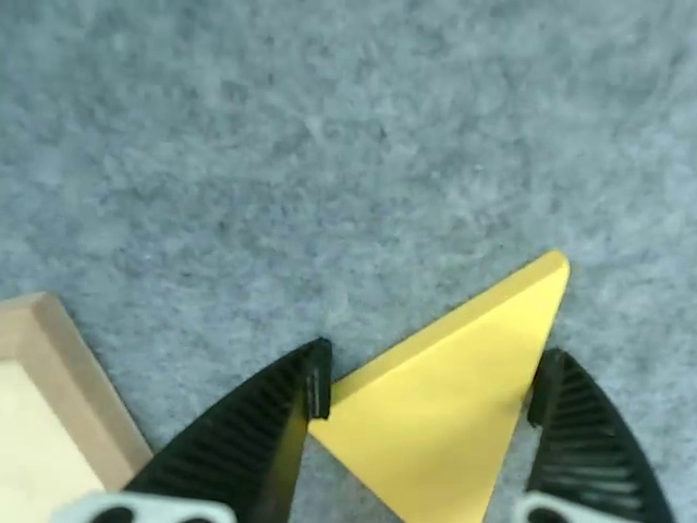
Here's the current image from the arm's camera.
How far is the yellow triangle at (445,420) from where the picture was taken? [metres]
0.114 m

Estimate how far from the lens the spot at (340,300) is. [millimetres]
108 mm

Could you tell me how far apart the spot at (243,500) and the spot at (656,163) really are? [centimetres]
9.5 cm

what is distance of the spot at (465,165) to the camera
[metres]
0.094 m

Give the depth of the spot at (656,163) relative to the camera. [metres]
0.094 m

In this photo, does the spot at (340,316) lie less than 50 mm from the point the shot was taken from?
no

